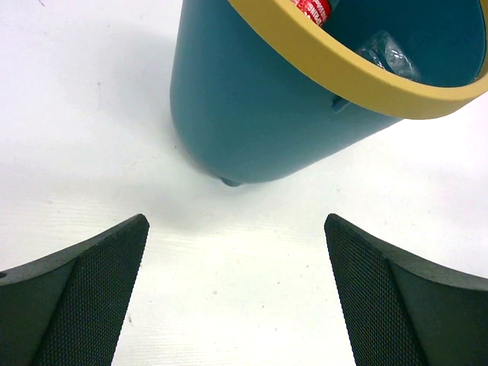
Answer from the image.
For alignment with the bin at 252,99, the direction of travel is right.
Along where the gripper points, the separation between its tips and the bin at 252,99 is 102 mm.
